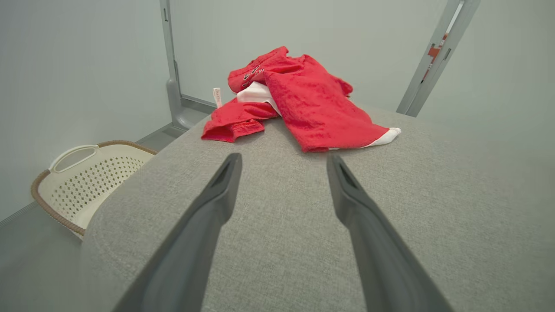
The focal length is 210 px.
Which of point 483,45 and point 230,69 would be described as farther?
point 230,69

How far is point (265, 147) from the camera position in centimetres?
30.5

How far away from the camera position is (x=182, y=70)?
1005 mm

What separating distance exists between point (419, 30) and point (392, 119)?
16.42 inches

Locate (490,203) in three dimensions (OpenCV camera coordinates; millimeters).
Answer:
(277, 72, 262)

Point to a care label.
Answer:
[217, 96]

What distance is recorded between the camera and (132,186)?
243 mm

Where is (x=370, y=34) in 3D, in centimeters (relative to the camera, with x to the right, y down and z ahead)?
(30.6, -37.5, 68.8)

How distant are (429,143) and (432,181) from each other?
0.113 metres

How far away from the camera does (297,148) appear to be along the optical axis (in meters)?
0.310

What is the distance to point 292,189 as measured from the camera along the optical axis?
0.250 meters

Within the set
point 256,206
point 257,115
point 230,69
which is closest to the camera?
point 256,206

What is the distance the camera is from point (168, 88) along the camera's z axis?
0.779m

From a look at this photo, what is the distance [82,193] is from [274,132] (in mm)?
625

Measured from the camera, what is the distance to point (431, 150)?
34.6cm

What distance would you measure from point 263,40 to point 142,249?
2.645 feet

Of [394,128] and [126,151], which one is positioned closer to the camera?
[394,128]

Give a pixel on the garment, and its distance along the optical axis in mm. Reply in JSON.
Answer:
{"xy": [312, 99], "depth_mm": 312}

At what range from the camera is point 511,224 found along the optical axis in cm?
23.9
